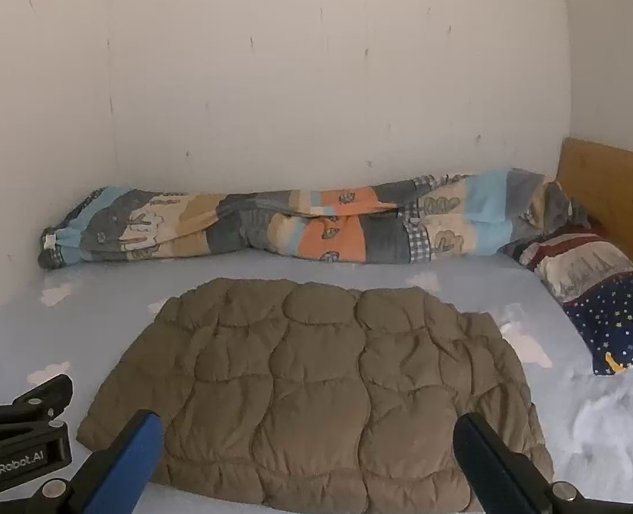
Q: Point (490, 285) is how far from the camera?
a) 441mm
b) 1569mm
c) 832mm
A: c
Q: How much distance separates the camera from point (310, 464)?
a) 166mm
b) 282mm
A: b
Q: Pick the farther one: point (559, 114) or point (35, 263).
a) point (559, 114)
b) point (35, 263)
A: a
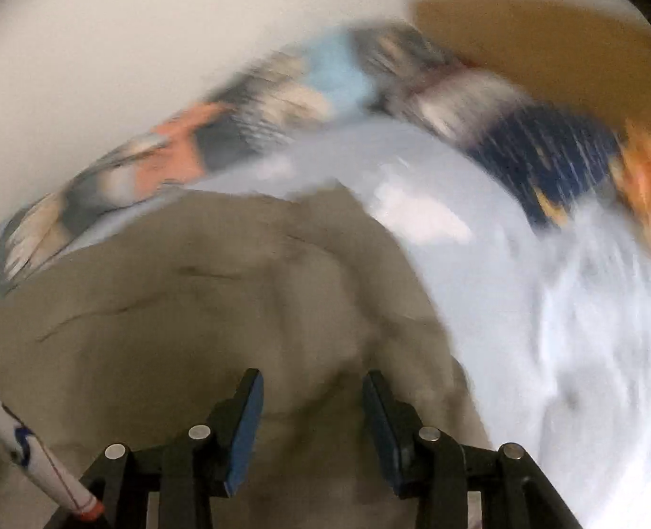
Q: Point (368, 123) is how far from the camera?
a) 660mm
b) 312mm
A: a
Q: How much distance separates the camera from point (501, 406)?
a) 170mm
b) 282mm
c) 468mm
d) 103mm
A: a
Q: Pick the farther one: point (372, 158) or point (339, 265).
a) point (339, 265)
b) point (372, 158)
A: b
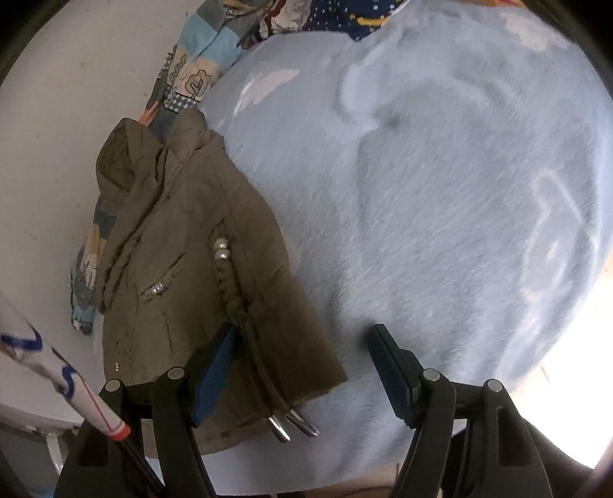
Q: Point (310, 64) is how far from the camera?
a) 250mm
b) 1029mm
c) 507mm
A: a
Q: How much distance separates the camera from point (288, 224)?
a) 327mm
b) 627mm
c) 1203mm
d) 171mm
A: d
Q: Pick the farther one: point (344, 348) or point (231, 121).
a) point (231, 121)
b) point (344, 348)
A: a
